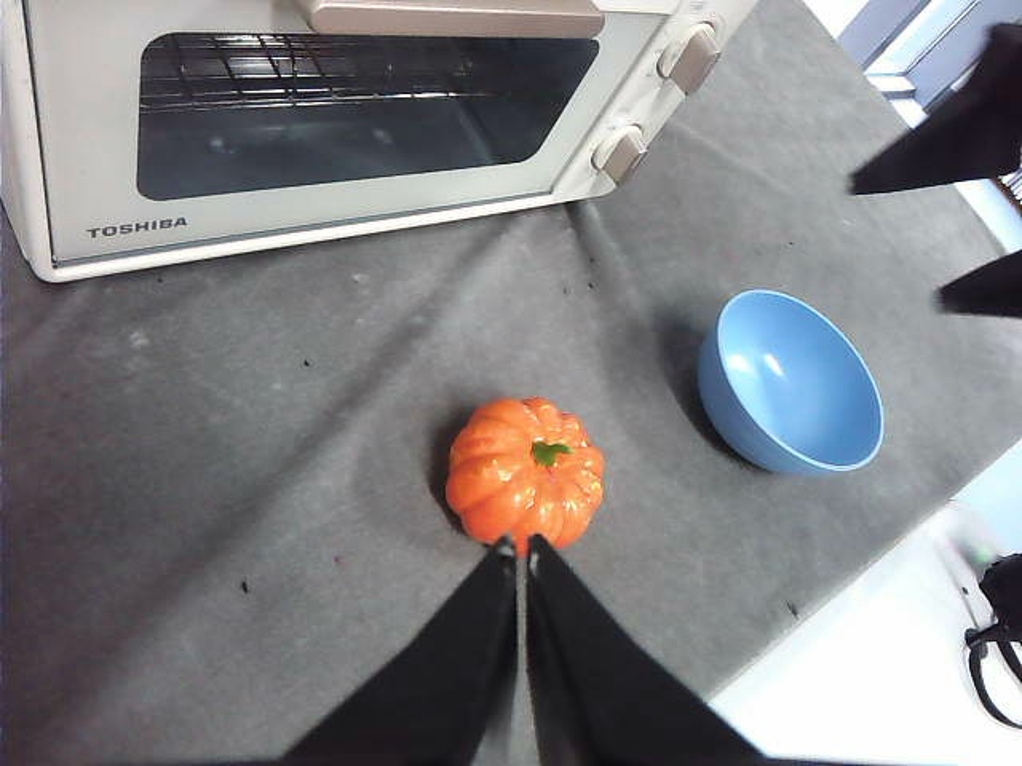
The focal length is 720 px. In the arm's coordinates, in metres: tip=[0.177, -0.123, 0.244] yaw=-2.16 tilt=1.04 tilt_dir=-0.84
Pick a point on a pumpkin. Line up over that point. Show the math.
Pumpkin: pixel (526, 473)
Where the gripper would land: (319, 749)
Offset right in the image ≈ 0.072 m
Offset up in the image ≈ 0.115 m
Image right, in the arm's axes = (cos(yaw), sin(yaw)) = (cos(-2.16), sin(-2.16)) = (-0.556, -0.831)
Image up, in the arm's axes = (-sin(yaw), cos(yaw)) = (0.831, -0.556)
Move = offset right × image right + offset up × image up = 0.072 × (-0.556, -0.831) + 0.115 × (0.831, -0.556) = (0.056, -0.124) m
Target = tip + move = (0.177, -0.123) + (0.056, -0.124) = (0.233, -0.247) m
Distance to move = √(0.056² + (-0.124)²) = 0.136 m
Lined up already (within 0.02 m)? 0.136 ≥ 0.02, so no
